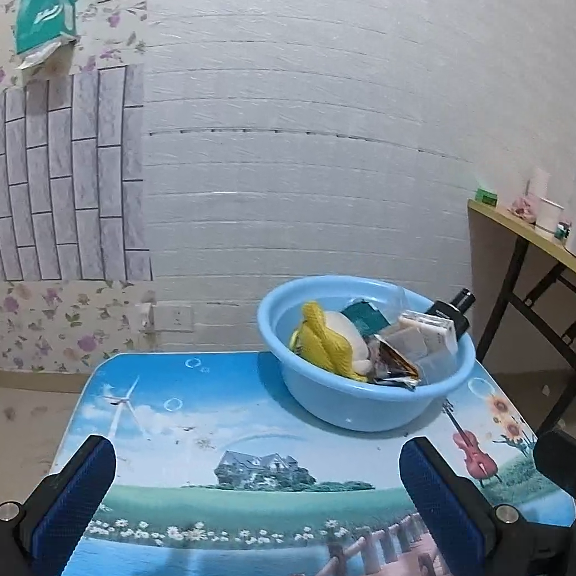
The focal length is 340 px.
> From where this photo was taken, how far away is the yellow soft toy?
Roughly 289 mm from the viewpoint.
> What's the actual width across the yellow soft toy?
I'd say 68 mm.
